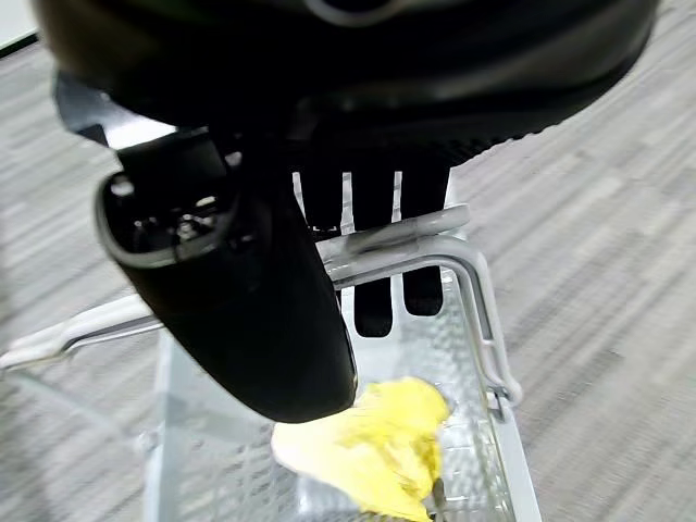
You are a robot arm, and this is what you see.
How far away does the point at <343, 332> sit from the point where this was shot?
The depth is 8.3cm.
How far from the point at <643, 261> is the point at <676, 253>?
I get 7.0cm.
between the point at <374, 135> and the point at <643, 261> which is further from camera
The point at <643, 261> is the more distant one.
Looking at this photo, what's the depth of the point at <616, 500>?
The point at <616, 500> sits about 47.9cm away.
